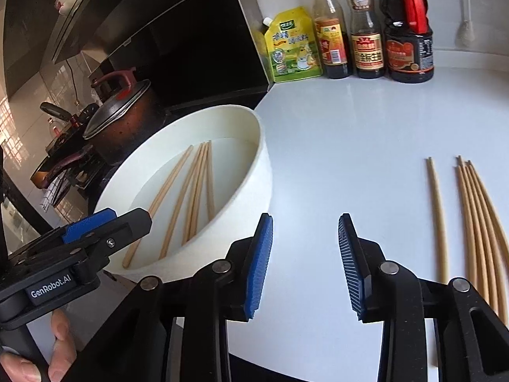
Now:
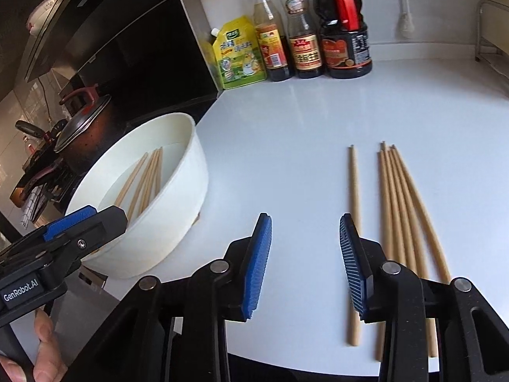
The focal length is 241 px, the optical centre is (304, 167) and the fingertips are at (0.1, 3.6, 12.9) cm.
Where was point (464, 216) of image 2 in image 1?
out of view
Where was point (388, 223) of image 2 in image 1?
[472, 242]
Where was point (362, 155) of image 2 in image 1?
[441, 169]
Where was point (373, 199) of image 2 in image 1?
[456, 216]
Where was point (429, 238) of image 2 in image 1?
[506, 260]
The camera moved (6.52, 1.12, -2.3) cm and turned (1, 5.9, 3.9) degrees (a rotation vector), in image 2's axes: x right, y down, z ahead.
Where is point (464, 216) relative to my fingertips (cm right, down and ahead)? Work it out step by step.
In image 1: out of view, so can't triangulate
Depth ≈ 20.5 cm
Right of the camera ≈ 16.5 cm
Down from the camera ≈ 5.1 cm
From the fingertips = (right, down, depth) − fingertips = (16.5, 5.1, 20.5) − (0.1, 3.6, 12.9) = (16.4, 1.5, 7.6) cm
Between the fingers? no
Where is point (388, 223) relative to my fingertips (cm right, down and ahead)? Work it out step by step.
In image 1: (472, 242)
Lens distortion: too large to triangulate
Depth ≈ 22.1 cm
Right of the camera ≈ 8.2 cm
Down from the camera ≈ 5.5 cm
From the fingertips = (right, down, depth) − fingertips = (8.2, 5.5, 22.1) − (0.1, 3.6, 12.9) = (8.1, 1.9, 9.2) cm
Between the fingers? no
